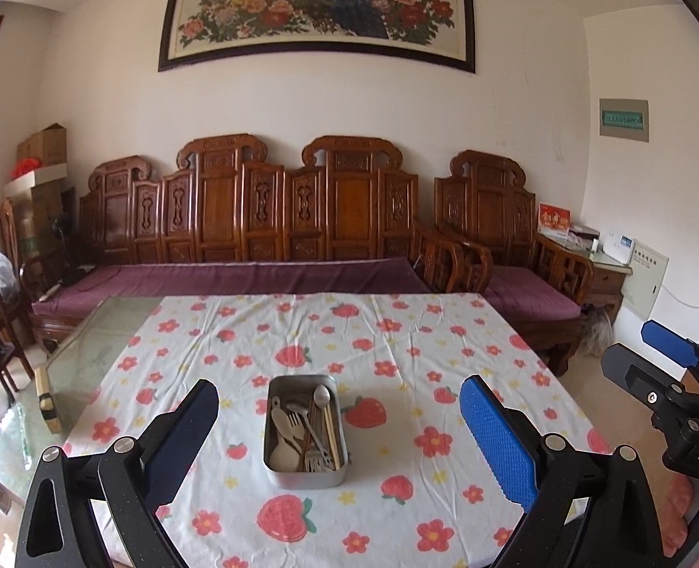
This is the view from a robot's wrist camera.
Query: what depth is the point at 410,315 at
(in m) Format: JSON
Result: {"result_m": 0.865}
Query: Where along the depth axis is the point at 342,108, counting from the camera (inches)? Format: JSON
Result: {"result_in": 55.3}
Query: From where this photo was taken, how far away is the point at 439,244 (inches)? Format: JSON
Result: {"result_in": 47.5}
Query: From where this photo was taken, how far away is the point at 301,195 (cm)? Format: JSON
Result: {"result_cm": 149.6}
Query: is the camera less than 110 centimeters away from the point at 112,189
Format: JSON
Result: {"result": false}
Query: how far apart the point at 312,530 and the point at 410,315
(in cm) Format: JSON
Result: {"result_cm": 65.0}
